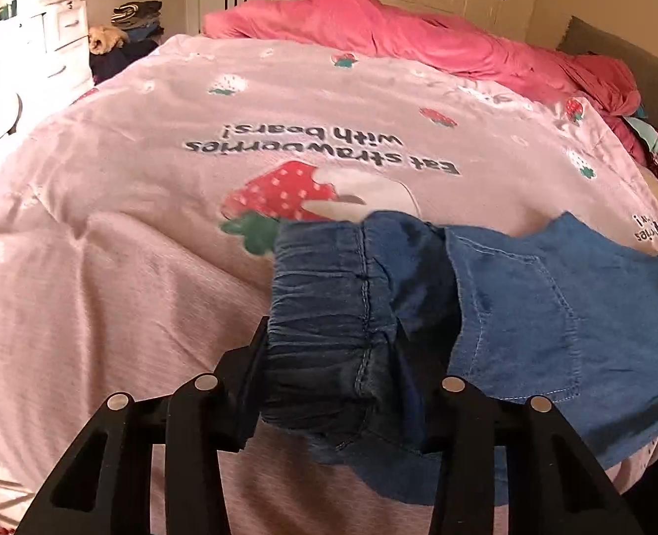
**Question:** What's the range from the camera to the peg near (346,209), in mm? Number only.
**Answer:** Peg not found

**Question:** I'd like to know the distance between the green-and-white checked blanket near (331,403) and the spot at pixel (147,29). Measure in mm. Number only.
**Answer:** Not in frame

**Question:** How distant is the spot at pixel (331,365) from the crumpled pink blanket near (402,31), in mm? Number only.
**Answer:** 840

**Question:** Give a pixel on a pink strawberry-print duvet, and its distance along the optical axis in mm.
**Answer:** (129,214), 187 mm

